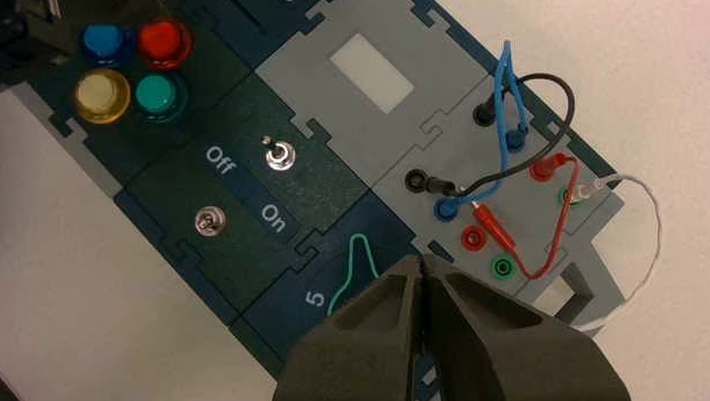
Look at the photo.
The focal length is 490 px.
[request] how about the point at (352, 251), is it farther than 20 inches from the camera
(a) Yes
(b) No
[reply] (b) No
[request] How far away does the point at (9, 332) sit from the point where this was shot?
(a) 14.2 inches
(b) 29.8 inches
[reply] (a) 14.2 inches
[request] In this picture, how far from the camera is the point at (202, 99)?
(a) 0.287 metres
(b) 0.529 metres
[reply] (a) 0.287 metres
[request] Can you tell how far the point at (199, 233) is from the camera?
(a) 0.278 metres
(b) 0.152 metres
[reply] (a) 0.278 metres
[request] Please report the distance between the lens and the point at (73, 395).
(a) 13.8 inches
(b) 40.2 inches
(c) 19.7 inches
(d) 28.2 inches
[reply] (a) 13.8 inches
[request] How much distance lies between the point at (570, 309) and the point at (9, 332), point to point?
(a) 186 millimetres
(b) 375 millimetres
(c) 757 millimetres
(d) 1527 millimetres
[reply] (b) 375 millimetres
